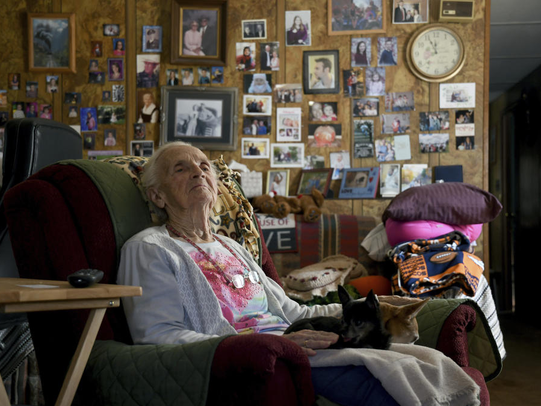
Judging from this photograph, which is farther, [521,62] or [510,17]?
[521,62]

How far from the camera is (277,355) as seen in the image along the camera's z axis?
115 cm

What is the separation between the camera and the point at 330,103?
12.9 feet

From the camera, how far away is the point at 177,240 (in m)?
1.79

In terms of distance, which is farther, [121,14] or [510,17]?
[510,17]

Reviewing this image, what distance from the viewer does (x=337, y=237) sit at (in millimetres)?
3532

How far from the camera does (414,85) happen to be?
153 inches

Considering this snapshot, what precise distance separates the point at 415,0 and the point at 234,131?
1571mm

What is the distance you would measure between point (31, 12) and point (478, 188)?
3.31 meters

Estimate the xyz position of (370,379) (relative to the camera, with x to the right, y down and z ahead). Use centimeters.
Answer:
(23, 41, 129)

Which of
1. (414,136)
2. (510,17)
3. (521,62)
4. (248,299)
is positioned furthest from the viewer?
(521,62)

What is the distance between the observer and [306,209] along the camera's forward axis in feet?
11.7

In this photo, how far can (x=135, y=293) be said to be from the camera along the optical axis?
3.88 feet

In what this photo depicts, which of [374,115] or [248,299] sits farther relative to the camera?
[374,115]

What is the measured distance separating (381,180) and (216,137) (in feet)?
3.98

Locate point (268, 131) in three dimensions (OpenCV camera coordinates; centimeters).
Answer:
(-1, -52, 394)

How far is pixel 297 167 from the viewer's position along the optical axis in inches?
155

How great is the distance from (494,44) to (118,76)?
11.9ft

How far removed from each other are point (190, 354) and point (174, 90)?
9.87 ft

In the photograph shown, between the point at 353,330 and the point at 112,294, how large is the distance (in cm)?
61

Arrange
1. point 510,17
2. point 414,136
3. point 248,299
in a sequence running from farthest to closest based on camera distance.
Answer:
point 510,17, point 414,136, point 248,299

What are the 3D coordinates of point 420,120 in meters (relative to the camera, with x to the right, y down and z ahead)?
(1.06, -0.58, 3.88)

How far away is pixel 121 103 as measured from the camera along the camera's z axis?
3.98 metres
